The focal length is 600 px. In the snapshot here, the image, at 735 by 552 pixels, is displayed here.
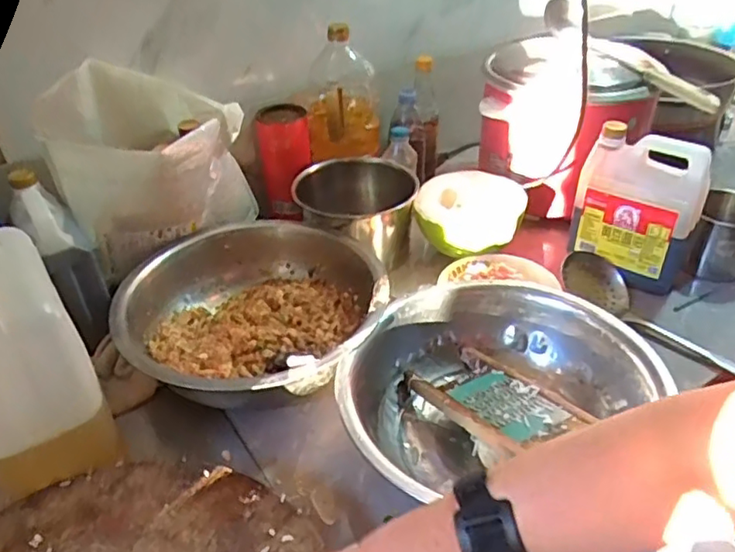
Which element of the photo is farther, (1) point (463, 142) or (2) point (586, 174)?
(1) point (463, 142)

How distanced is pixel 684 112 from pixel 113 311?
99.5 centimetres

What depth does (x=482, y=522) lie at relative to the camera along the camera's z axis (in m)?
0.36

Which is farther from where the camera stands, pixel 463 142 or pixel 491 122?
pixel 463 142

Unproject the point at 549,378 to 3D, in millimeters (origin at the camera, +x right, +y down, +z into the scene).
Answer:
(222, 125, 735)

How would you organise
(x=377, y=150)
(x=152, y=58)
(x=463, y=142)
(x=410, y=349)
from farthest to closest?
(x=463, y=142) > (x=377, y=150) > (x=152, y=58) > (x=410, y=349)

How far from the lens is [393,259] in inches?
39.36

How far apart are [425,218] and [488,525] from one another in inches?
24.84

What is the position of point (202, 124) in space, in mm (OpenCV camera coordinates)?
(-236, -217, 866)

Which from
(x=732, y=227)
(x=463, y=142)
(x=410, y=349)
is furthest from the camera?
(x=463, y=142)

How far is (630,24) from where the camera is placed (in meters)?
1.58

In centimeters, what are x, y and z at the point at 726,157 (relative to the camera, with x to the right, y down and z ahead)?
(79.4, -26.1, 133.9)

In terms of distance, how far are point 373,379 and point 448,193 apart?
1.264 feet

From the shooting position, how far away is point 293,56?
1159mm

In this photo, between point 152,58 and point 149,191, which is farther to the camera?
point 152,58

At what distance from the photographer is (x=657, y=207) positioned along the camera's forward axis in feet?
2.77

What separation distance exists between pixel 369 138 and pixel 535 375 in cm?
58.7

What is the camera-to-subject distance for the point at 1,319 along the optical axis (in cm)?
51.9

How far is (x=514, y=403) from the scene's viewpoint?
0.65 m

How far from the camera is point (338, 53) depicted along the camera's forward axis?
3.203ft

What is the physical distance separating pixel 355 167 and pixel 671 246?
0.50 meters

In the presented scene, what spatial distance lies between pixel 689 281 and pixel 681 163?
202mm

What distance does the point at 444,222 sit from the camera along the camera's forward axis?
92.6 centimetres
